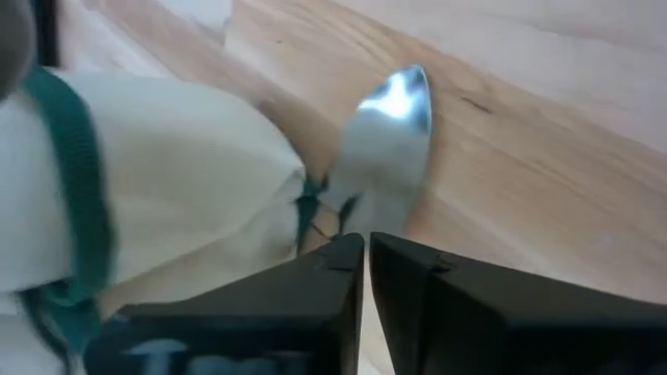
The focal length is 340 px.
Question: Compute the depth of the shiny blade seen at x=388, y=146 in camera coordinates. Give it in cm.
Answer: Maybe 13 cm.

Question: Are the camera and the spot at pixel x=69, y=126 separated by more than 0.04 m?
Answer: Yes

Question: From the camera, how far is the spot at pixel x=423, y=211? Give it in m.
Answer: 0.13 m from the camera.

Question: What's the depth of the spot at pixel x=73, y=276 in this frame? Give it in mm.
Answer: It's about 79 mm away.

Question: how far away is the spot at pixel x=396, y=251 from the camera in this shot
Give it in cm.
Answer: It's 8 cm away.

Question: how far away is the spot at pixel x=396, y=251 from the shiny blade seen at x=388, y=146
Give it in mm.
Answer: About 65 mm, straight-line.

